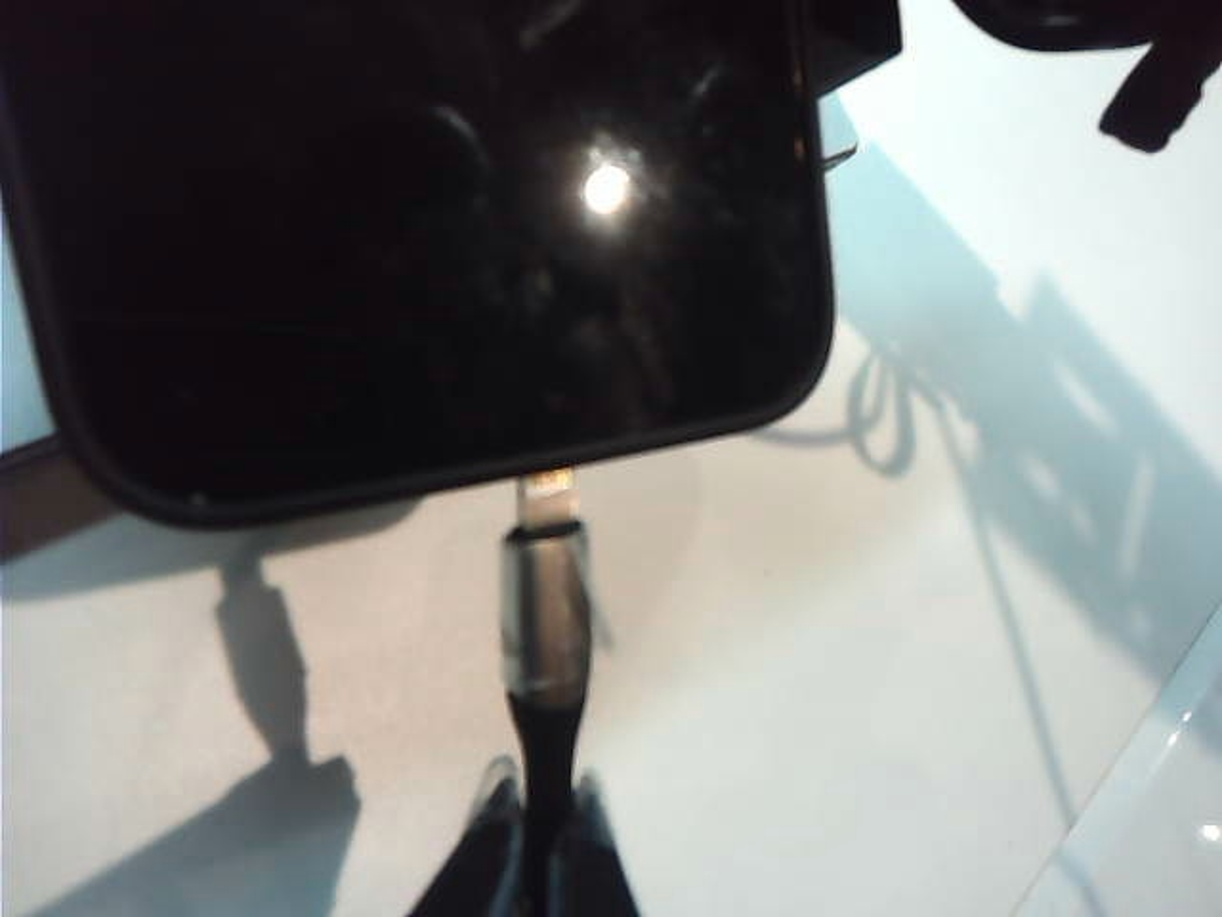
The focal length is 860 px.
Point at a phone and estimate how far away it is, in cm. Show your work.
Pixel: (411, 230)
Opposite edges: (18, 264), (831, 264)
Span in pixels = 831 − 18 = 813 px
Physical span ≈ 7.9 cm
Depth = focal length × physical span ÷ span in pixels = 860 × 7.9 ÷ 813 = 8.4 cm
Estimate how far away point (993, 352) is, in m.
0.281
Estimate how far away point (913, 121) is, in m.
0.291
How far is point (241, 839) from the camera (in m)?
0.141
